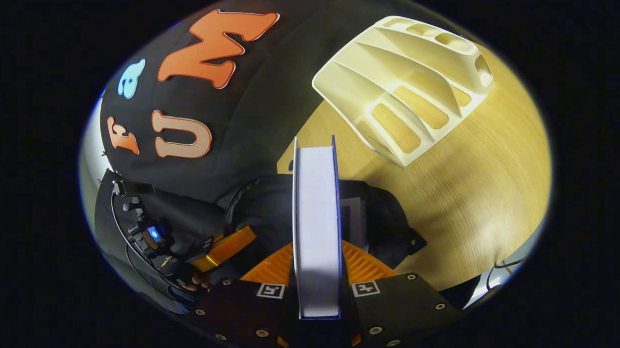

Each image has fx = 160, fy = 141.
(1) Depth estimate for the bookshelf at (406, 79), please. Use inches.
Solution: 11.0 in.
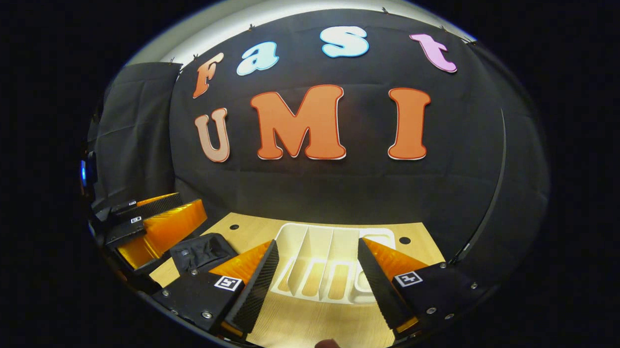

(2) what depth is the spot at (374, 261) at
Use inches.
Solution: 4.0 in.
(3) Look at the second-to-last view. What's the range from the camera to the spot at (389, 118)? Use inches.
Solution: 12.8 in.
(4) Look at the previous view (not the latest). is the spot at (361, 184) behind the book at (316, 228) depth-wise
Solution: Yes.
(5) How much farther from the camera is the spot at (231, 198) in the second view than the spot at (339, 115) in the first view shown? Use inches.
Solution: 12.8 in.
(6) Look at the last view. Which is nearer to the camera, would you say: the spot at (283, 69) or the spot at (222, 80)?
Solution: The spot at (283, 69).
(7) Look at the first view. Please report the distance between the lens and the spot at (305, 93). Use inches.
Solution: 21.4 in.
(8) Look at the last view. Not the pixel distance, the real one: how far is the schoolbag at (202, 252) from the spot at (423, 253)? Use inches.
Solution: 33.0 in.
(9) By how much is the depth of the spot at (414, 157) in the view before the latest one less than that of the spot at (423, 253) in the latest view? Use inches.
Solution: 6.0 in.
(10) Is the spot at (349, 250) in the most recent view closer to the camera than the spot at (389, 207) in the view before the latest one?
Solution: No.
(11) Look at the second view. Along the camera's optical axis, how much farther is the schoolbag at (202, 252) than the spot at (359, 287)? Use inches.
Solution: 6.8 in.
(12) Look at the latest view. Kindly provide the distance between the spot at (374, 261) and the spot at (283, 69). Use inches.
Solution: 26.3 in.
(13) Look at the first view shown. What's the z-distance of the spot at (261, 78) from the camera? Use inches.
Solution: 16.6 in.
